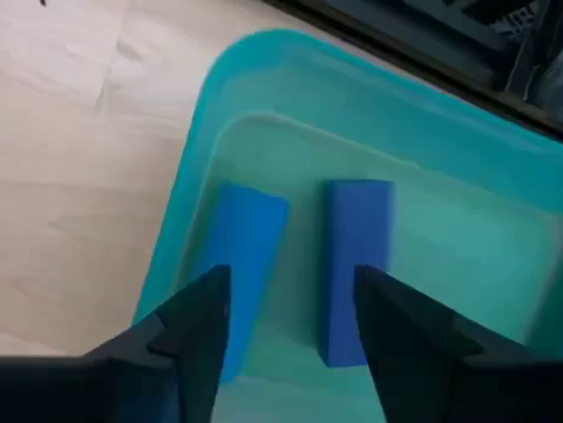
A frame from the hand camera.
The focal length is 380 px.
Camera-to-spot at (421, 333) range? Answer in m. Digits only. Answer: 0.071
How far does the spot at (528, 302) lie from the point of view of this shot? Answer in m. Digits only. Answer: 0.190
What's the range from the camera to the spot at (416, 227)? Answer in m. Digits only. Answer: 0.173
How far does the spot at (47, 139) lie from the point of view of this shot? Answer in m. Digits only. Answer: 0.135
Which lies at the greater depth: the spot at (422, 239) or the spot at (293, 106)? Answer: spot at (422, 239)
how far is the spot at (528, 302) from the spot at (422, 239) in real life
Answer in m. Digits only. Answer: 0.066
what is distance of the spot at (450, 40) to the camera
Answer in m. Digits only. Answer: 0.147
